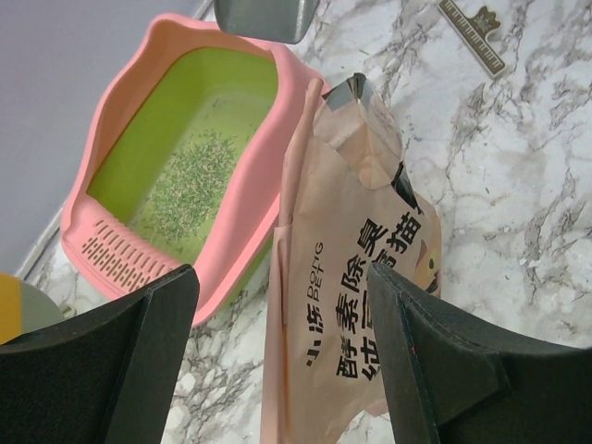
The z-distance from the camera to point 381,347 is 127 mm.
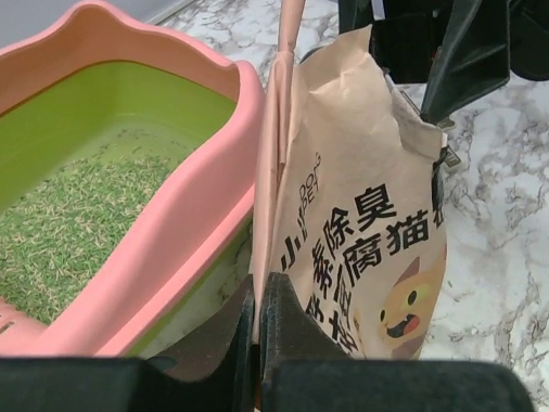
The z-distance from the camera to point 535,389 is 344 mm.
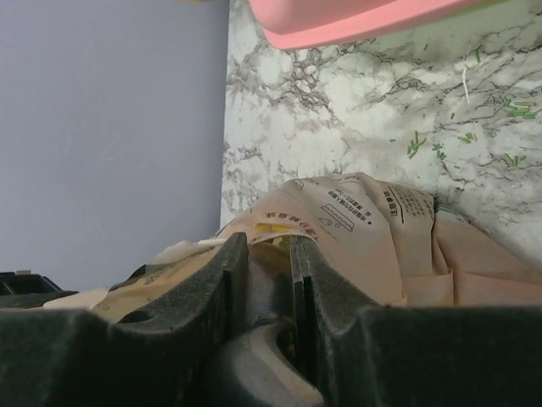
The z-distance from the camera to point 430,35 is 286 mm.
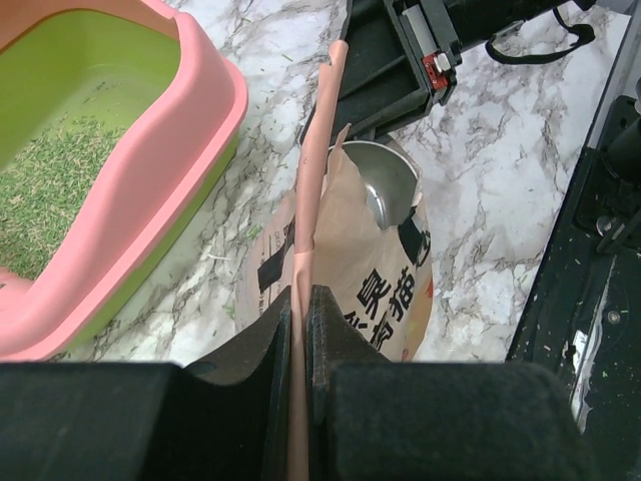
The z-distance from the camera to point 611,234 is 409 mm.
